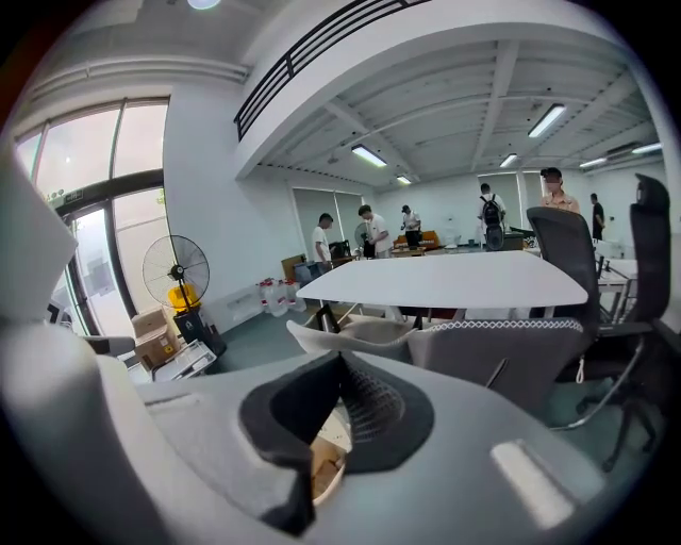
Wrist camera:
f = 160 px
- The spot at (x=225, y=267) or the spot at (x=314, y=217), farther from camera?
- the spot at (x=314, y=217)
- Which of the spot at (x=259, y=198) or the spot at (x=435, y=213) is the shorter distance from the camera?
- the spot at (x=259, y=198)
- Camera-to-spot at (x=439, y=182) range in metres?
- ~4.75 meters
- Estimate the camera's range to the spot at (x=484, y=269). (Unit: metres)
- ~0.56 meters
